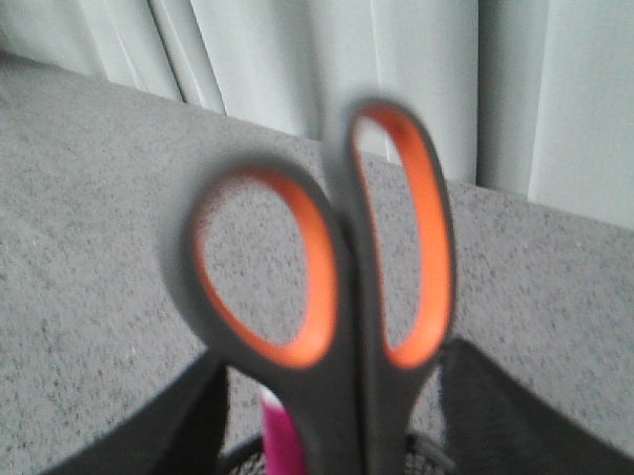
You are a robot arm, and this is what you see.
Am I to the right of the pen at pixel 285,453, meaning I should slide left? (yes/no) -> yes
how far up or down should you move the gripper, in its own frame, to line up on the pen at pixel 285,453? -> 12 millimetres down
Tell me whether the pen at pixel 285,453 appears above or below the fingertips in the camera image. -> below
